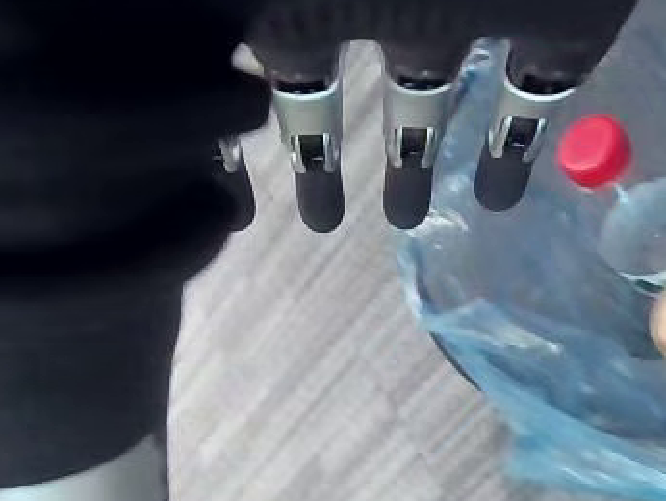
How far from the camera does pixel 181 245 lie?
0.07m

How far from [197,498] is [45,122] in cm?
73.9

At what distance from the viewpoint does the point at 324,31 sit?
0.236 feet

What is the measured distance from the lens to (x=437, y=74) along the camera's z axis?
124 millimetres

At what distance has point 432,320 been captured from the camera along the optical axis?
0.25m

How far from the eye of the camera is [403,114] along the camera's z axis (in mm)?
141

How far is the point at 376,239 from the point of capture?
660mm

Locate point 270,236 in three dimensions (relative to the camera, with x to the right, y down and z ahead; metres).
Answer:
(-0.084, -0.019, 0.803)

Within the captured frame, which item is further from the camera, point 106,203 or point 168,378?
point 168,378

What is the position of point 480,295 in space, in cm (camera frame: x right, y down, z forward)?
(6.7, 2.0, 26.4)

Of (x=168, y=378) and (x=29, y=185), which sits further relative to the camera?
(x=168, y=378)

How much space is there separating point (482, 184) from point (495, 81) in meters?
0.12

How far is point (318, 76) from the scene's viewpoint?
117mm

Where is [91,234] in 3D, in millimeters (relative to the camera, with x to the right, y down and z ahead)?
(-26, -2, 64)

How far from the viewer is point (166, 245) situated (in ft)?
0.23

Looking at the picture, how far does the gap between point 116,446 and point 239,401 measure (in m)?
0.64

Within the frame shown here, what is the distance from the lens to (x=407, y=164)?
165 mm

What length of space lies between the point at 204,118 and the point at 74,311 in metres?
0.03

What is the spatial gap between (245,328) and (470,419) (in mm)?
362
